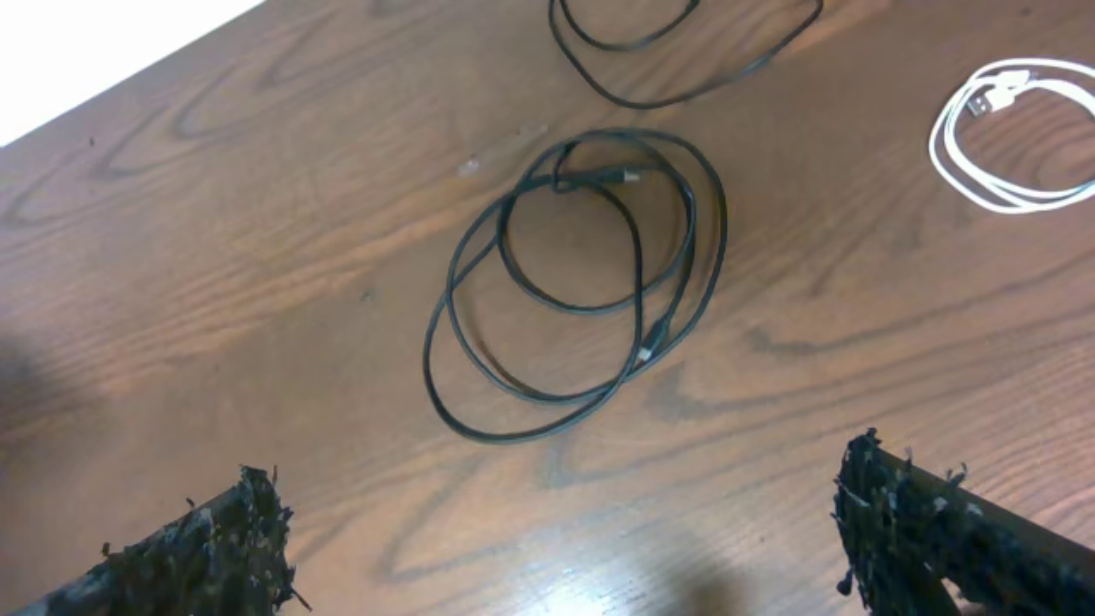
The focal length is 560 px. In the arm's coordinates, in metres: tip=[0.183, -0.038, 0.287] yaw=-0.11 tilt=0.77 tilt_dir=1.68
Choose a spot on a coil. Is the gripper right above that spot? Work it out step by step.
Coil: at (565, 171)
Where the gripper would land: (635, 492)
Offset right in the picture ≈ -0.045 m
Offset up in the picture ≈ 0.246 m
Picture right, in the arm's axes = (cos(yaw), sin(yaw)) = (cos(-0.11), sin(-0.11)) = (0.994, -0.110)
Picture up, in the arm's axes = (-sin(yaw), cos(yaw)) = (0.110, 0.994)
Move = offset right × picture right + offset up × picture up = -0.045 × (0.994, -0.110) + 0.246 × (0.110, 0.994) = (-0.018, 0.249) m
New position = tip + move = (0.183, -0.038) + (-0.018, 0.249) = (0.165, 0.211) m
Length of the move = √((-0.018)² + 0.249²) = 0.250 m
Lined up (within 0.02 m)? 0.250 ≥ 0.02, so no
